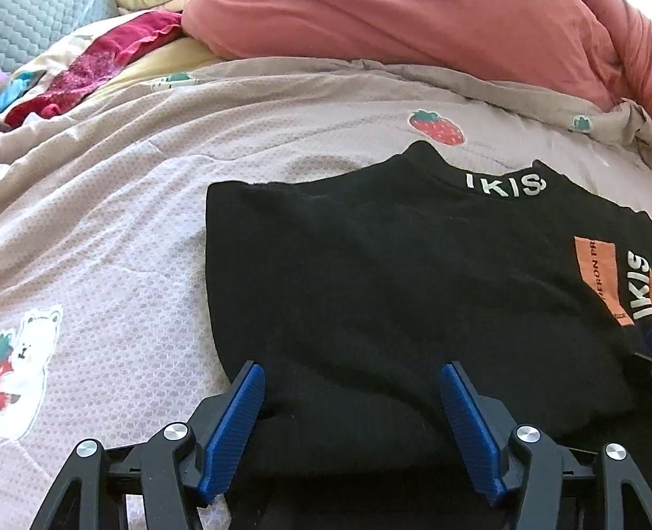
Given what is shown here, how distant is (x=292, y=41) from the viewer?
0.376 metres

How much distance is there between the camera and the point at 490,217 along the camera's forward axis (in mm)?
204

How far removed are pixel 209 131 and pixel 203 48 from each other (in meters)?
0.400

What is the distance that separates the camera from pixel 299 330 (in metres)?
0.126

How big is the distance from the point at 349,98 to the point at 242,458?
34.8cm

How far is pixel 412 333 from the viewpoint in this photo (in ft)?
0.409

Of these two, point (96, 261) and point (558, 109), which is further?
point (558, 109)

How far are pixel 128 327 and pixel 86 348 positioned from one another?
0.030 metres

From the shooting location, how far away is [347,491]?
91 mm

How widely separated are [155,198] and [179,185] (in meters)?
0.020

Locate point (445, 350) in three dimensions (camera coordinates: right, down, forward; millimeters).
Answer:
(48, 34, 121)

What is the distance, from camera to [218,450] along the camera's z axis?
6.8 centimetres

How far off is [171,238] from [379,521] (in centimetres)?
18.2

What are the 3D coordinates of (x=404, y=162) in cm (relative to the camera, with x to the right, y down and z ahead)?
(5.6, -7.5, 22.4)

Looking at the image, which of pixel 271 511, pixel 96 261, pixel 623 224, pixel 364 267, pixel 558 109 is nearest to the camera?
pixel 271 511

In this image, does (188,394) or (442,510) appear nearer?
(442,510)

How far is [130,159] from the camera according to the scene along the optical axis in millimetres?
231

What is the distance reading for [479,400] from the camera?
0.266ft

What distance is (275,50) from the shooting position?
389 millimetres

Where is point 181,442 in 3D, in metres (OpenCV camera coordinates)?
(-0.036, 0.042, 0.065)

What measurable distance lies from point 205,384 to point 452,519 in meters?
0.113

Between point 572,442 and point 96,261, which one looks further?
point 96,261

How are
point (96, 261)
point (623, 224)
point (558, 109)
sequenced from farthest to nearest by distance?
point (558, 109)
point (623, 224)
point (96, 261)
